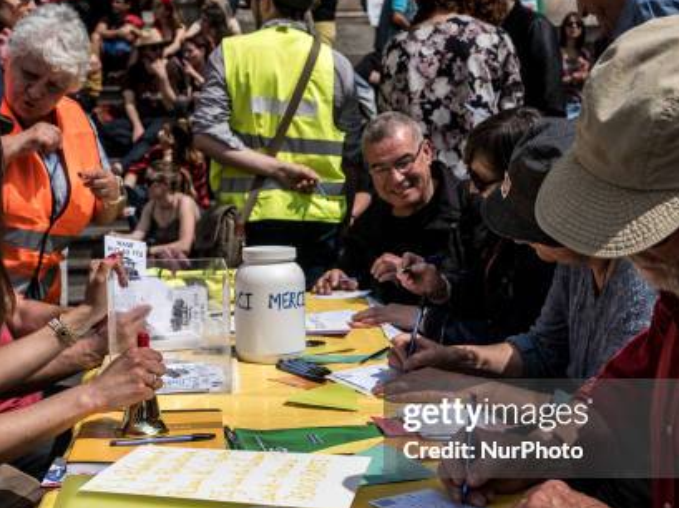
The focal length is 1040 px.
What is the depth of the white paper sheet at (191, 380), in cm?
257.2
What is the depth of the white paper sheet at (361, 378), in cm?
264.1
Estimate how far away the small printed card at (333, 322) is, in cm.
344.3
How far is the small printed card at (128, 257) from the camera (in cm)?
260.7
